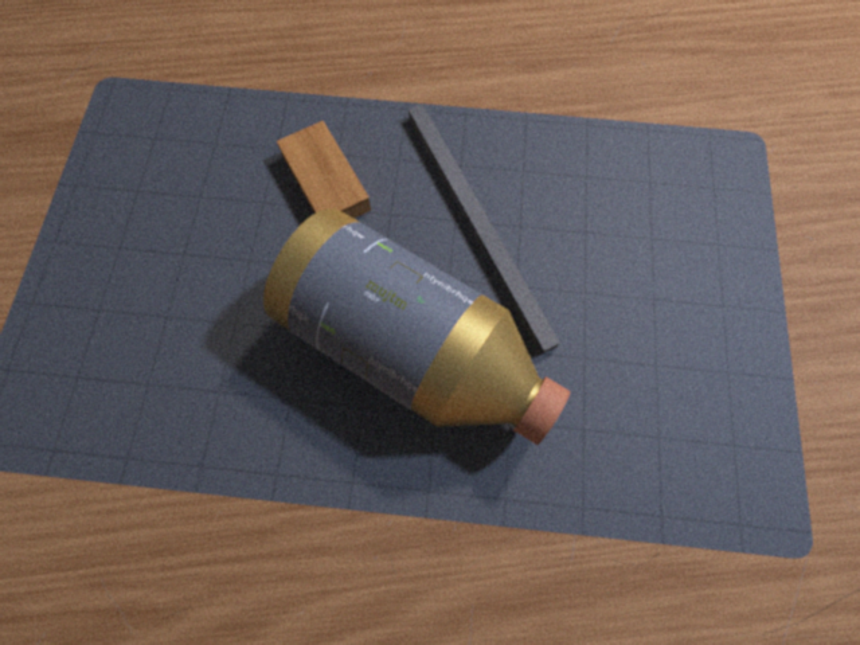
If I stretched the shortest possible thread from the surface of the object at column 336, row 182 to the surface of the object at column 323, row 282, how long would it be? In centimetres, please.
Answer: 2
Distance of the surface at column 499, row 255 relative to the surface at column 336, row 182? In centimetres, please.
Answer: 11
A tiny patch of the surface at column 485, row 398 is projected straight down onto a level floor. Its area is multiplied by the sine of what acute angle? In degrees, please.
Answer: 42
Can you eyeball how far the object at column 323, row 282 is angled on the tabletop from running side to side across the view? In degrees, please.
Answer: 33
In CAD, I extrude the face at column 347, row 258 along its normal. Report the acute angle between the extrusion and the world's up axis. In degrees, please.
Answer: 8
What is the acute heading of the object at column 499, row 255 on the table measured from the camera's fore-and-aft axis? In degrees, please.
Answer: 26
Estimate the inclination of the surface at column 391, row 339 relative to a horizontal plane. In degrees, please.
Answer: 29
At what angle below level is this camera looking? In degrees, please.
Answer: 71
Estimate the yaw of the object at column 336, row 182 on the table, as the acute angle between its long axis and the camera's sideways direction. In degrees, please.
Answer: 61
